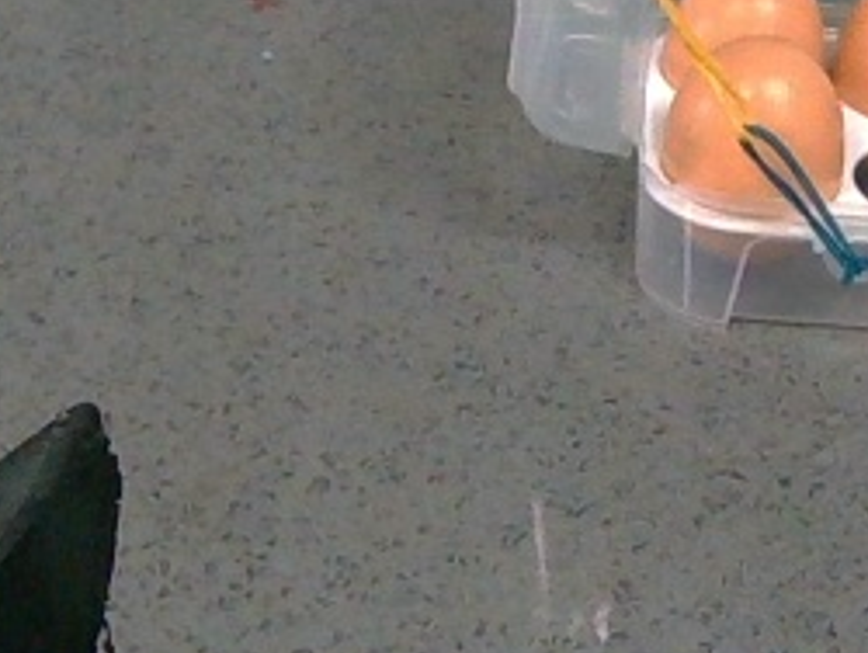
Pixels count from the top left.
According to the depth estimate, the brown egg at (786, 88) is 12.3 inches from the camera.
